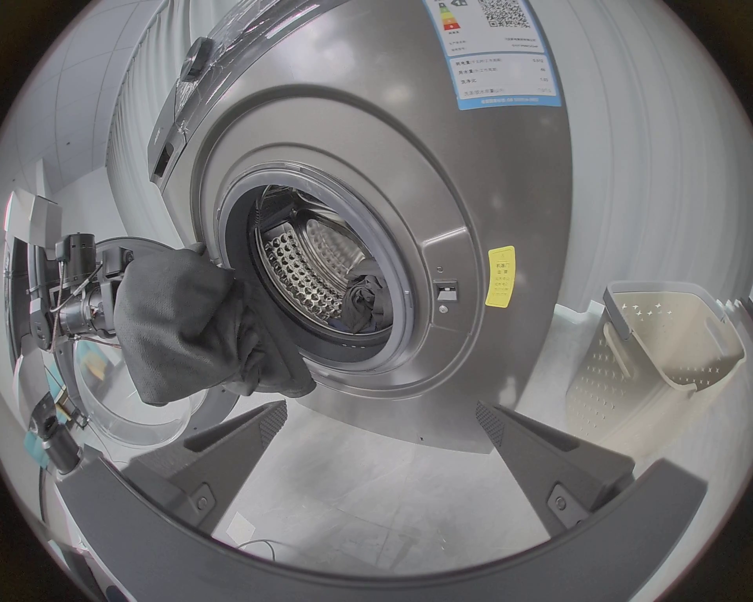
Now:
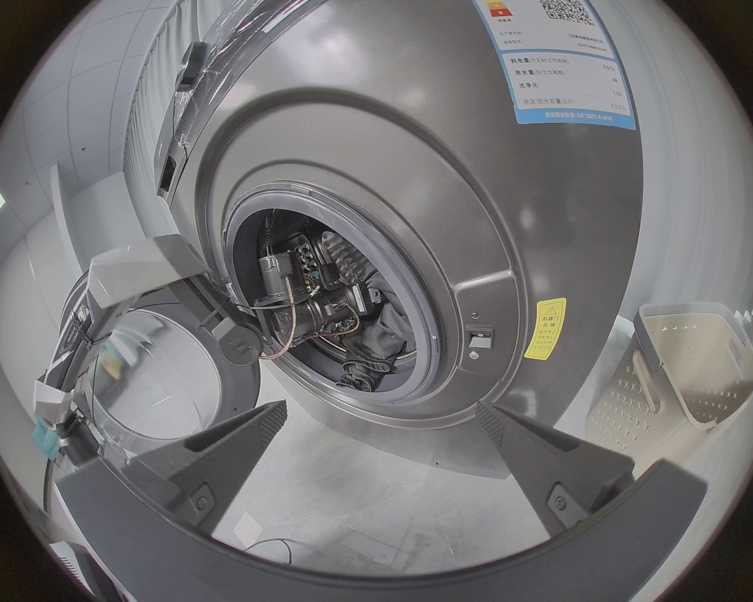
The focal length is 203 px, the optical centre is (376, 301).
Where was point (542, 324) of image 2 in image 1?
[496, 271]
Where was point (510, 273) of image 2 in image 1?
[464, 229]
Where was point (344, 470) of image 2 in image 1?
[332, 452]
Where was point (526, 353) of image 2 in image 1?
[487, 301]
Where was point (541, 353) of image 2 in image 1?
[499, 300]
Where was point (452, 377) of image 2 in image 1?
[427, 335]
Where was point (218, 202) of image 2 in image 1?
[213, 182]
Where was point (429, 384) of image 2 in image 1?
[406, 344]
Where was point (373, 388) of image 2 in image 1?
[355, 358]
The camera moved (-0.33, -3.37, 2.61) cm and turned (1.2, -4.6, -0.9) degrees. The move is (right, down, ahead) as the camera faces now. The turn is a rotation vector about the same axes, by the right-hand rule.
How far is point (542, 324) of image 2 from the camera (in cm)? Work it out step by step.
In image 1: (496, 271)
Lens distortion: too large to triangulate
Depth by eye ≈ 11.2 cm
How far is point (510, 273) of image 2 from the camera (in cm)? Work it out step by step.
In image 1: (464, 229)
Lens distortion: too large to triangulate
Depth by eye ≈ 10.9 cm
